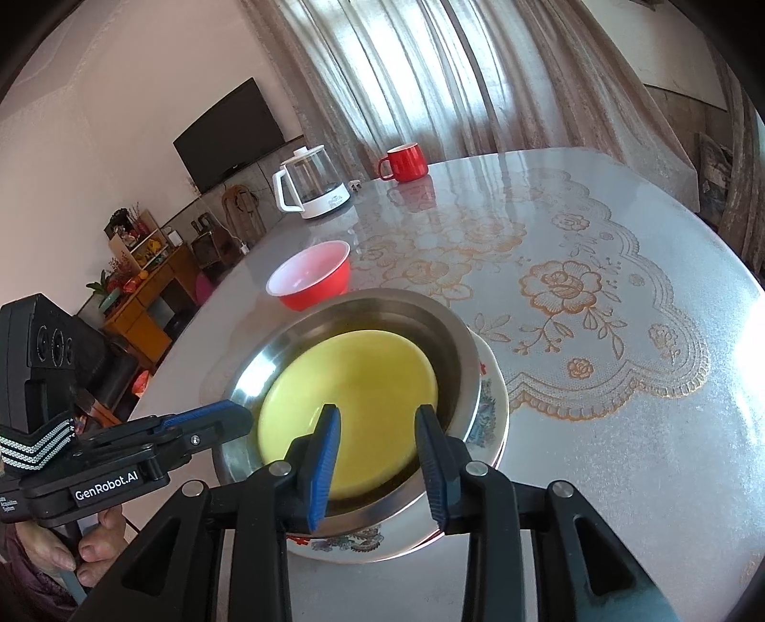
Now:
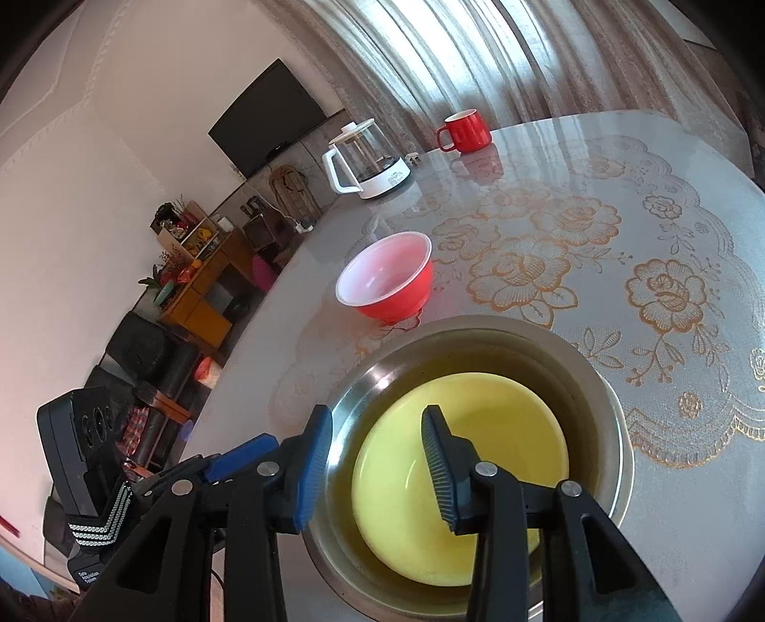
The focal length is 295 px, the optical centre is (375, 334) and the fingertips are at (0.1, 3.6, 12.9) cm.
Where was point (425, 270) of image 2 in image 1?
[343, 267]
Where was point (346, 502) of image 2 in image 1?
[254, 437]
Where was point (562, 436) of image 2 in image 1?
[434, 379]
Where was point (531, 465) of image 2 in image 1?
[405, 402]
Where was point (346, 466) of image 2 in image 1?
[253, 410]
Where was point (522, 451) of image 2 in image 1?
[399, 391]
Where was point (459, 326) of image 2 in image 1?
[361, 296]
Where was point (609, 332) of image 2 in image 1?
[499, 315]
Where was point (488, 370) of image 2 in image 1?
[379, 328]
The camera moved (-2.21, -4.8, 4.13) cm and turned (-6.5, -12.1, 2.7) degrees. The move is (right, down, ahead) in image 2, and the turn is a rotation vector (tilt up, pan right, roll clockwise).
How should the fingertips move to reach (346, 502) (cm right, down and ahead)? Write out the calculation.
Same point in image 1: (254, 437)
Lens distortion: too large to triangulate
Depth by eye ~ 14.9 cm
Right of the camera ~ -1.7 cm
Down from the camera ~ 9.7 cm
Offset = (right, down, depth) - fingertips = (-1.7, 9.7, 14.9) - (0.1, 3.6, 12.9) = (-1.8, 6.1, 2.0) cm
Between the fingers? no
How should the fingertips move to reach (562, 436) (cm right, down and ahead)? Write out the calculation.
Same point in image 1: (434, 379)
Lens distortion: too large to triangulate
Depth by eye ~ 11.2 cm
Right of the camera ~ 8.8 cm
Down from the camera ~ 4.8 cm
Offset = (right, down, depth) - fingertips = (8.8, 4.8, 11.2) - (0.1, 3.6, 12.9) = (8.7, 1.2, -1.7) cm
Between the fingers? no
